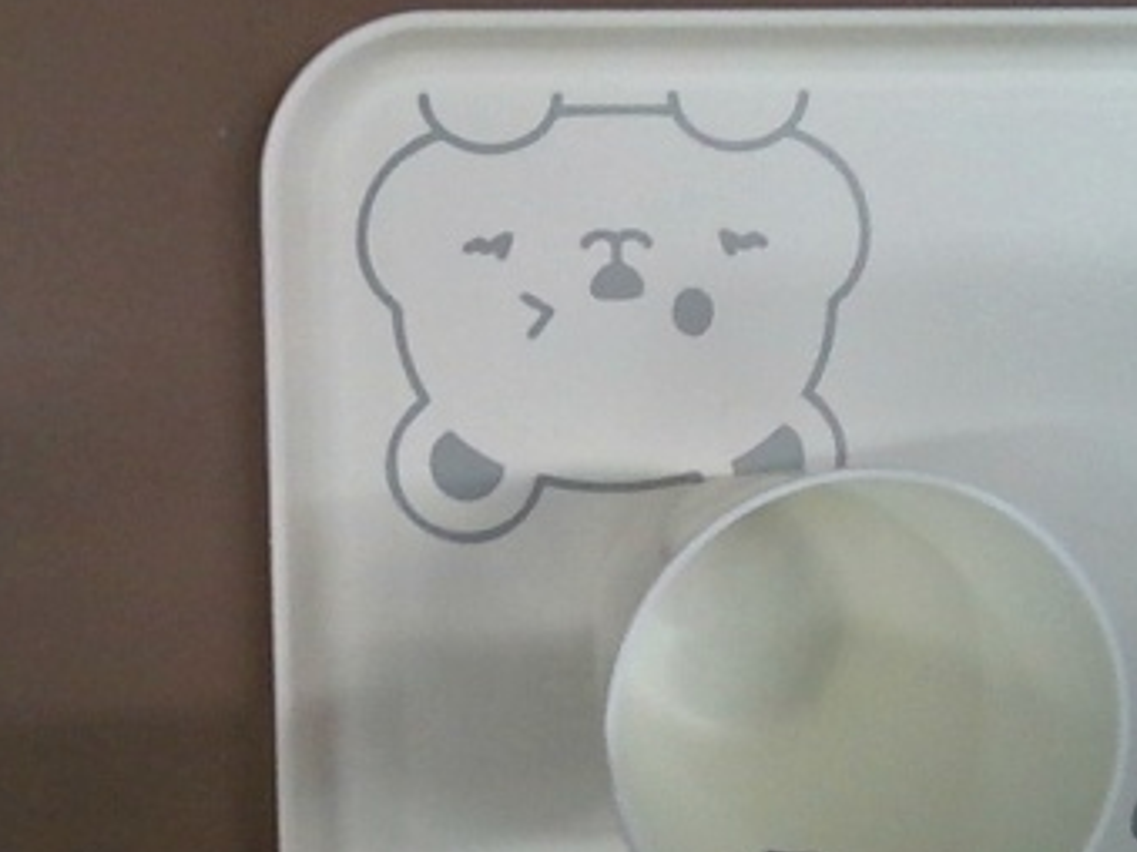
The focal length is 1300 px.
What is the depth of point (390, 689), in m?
0.267
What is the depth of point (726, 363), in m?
0.265
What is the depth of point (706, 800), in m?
0.269
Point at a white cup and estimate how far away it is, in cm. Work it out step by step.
Pixel: (867, 675)
Opposite edges: (612, 692), (1122, 747)
Apparent span = √((1122 − 612)² + (747 − 692)²) = 513 px
Actual span ≈ 9.6 cm
Distance = focal length × actual span ÷ apparent span = 1300 × 9.6 ÷ 513 = 24.3 cm
